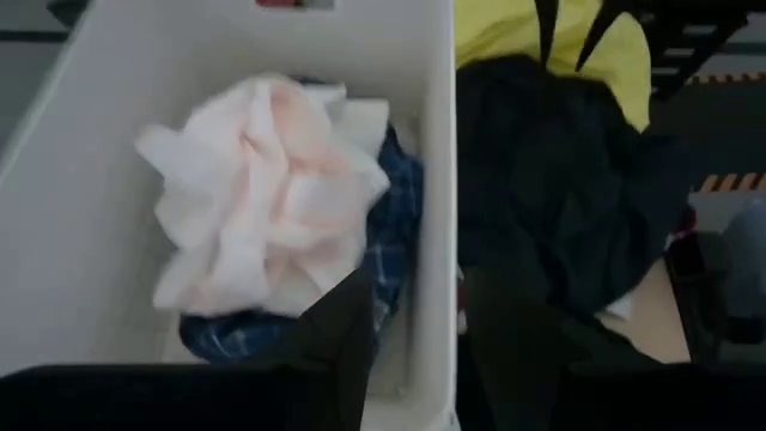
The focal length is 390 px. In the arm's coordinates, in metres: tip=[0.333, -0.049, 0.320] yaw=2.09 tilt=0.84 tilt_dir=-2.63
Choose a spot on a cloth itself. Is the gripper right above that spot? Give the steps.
Cloth itself: pixel (341, 348)
Where the gripper would land: (396, 388)
Error right in the picture ≈ -0.017 m
Error up in the picture ≈ -0.024 m (as if seen from straight overhead; perspective puts the point's pixel above the landing spot)
Picture right, in the arm's axes = (cos(yaw), sin(yaw)) = (cos(2.09), sin(2.09)) = (-0.496, 0.868)
Picture up, in the arm's axes = (-sin(yaw), cos(yaw)) = (-0.868, -0.496)
Move = error right × picture right + error up × picture up = -0.017 × (-0.496, 0.868) + (-0.024) × (-0.868, -0.496) = (0.029, -0.003) m
Target = tip + move = (0.333, -0.049) + (0.029, -0.003) = (0.362, -0.052) m
Distance to move = √(0.029² + (-0.003)²) = 0.029 m
Lined up (within 0.02 m)? 0.029 ≥ 0.02, so no
